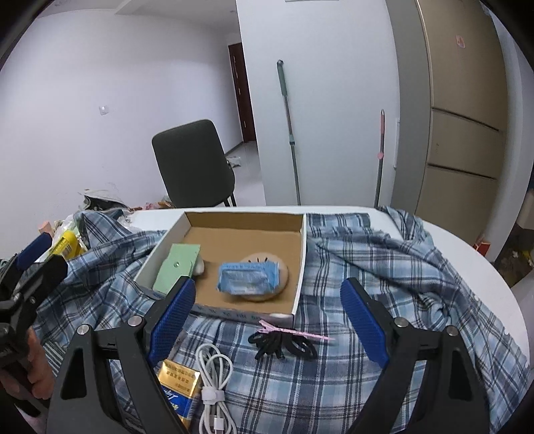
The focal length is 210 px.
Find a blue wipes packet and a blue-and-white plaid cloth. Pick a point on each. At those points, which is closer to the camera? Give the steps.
Blue wipes packet: pixel (238, 277), depth ≈ 24.6 cm
Blue-and-white plaid cloth: pixel (271, 395), depth ≈ 16.0 cm
Compare the depths: 16.0 < 24.6
Closer: blue-and-white plaid cloth
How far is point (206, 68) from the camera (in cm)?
248.5
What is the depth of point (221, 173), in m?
1.18
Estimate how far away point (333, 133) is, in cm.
116.4
